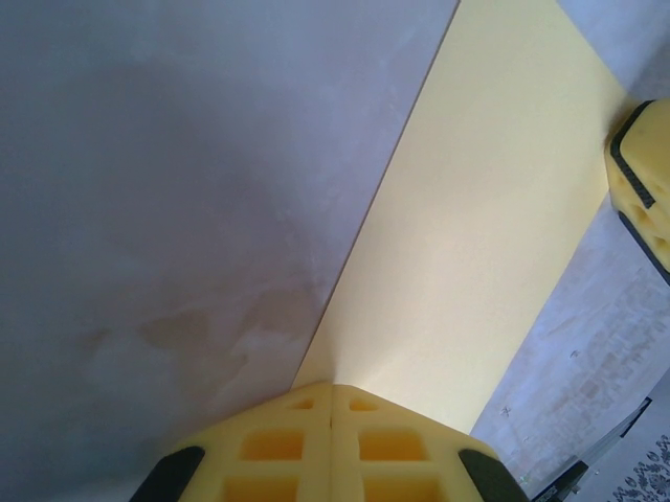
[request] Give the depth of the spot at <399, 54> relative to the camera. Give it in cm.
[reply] 6 cm.
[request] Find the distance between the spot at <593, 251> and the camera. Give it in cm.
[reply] 15 cm.
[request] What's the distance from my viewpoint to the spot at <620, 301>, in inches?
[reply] 8 in.
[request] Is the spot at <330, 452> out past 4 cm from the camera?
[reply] Yes.
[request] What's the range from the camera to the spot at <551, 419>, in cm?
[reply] 25 cm.
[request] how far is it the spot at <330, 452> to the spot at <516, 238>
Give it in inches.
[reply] 3 in.
